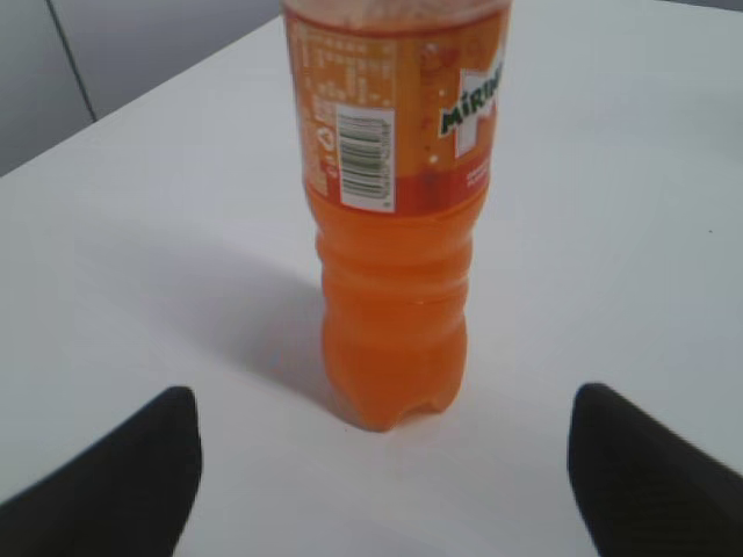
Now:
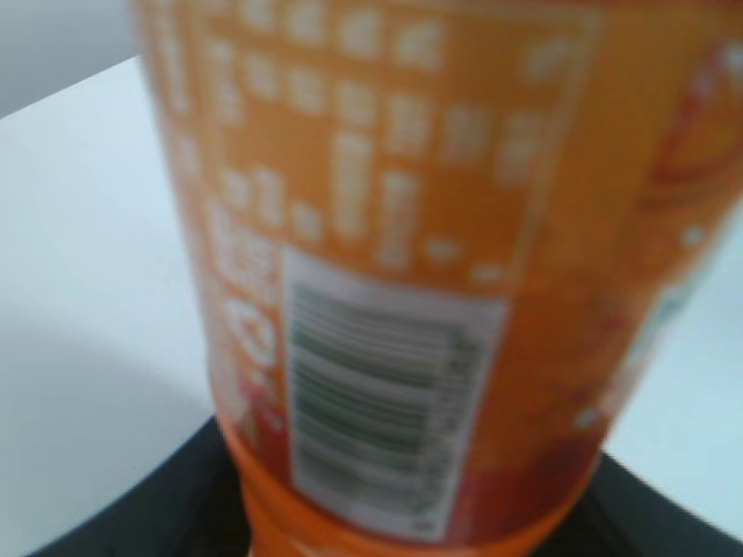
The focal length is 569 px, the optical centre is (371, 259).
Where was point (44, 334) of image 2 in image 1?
[182, 235]
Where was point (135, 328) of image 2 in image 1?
[239, 231]
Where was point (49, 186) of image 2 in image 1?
[170, 143]
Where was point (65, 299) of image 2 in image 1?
[192, 215]
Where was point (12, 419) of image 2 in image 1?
[171, 280]
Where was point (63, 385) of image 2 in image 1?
[199, 262]
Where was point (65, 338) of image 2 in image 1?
[196, 237]
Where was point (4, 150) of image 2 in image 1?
[134, 120]
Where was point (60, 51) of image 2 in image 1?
[160, 44]
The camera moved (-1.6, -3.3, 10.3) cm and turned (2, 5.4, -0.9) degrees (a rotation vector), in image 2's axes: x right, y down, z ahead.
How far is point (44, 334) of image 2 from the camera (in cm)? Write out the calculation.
Match in image 1: (182, 235)
Lens distortion: small
Corrected for the turn = (182, 235) rotated by (-2, -5.4, 0.9) degrees = (121, 251)
Parallax in y = 251 − 334 = -83 px
Pixels from centre = 251 − 259 = -8 px
Depth = (focal length × move down − pixels from centre × move ahead) ÷ parallax = (569 × (-3.3) − (-8) × 10.3) ÷ (-83) = (-1877.7 − (-82.4)) ÷ (-83) = -1795.3 ÷ (-83) = 21.6 cm
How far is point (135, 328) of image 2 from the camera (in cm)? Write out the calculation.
Match in image 1: (239, 231)
Lens distortion: small
Corrected for the turn = (239, 231) rotated by (-2, -5.4, 0.9) degrees = (182, 248)
Parallax in y = 248 − 328 = -80 px
Pixels from centre = 248 − 259 = -11 px
Depth = (focal length × move down − pixels from centre × move ahead) ÷ parallax = (569 × (-3.3) − (-11) × 10.3) ÷ (-80) = (-1877.7 − (-113.3)) ÷ (-80) = -1764.4 ÷ (-80) = 22.1 cm
